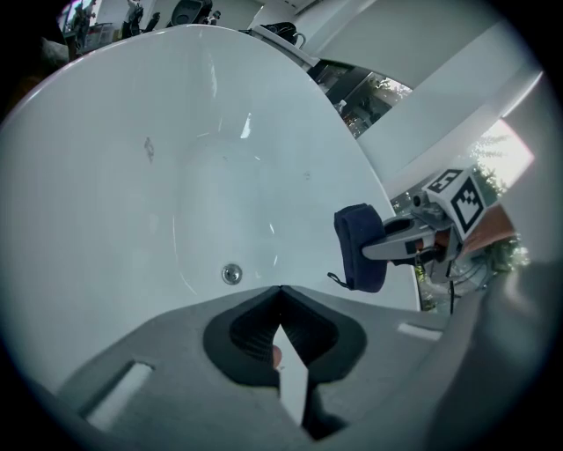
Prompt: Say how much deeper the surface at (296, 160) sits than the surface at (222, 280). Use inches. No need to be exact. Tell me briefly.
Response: by 6 inches

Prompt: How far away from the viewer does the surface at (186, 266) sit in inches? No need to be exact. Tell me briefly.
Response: 14 inches.

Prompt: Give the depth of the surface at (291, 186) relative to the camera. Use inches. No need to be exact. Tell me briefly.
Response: Looks like 21 inches.

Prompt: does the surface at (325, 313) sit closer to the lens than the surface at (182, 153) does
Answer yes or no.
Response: Yes.

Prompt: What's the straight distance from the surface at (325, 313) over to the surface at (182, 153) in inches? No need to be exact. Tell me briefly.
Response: Roughly 28 inches in a straight line.

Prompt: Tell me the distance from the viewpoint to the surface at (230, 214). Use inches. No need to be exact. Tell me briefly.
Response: Maybe 20 inches.

